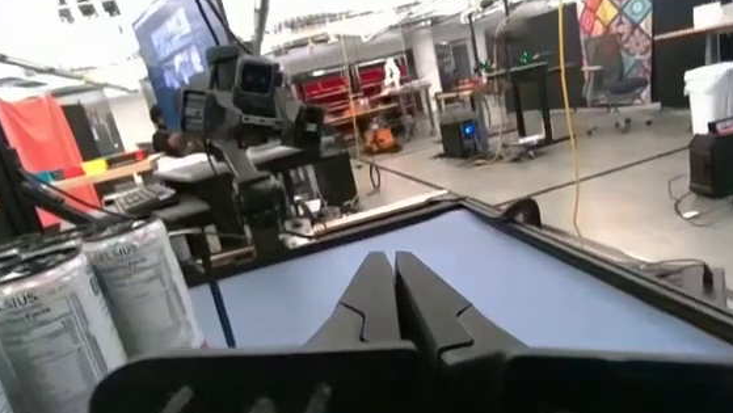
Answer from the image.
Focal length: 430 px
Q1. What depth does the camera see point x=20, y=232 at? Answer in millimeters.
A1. 618

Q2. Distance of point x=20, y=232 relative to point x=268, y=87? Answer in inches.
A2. 17.3

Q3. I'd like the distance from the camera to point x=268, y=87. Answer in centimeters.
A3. 57.5

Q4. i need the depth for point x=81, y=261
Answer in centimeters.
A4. 25.6

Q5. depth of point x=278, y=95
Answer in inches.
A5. 22.9

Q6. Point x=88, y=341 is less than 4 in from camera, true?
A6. no

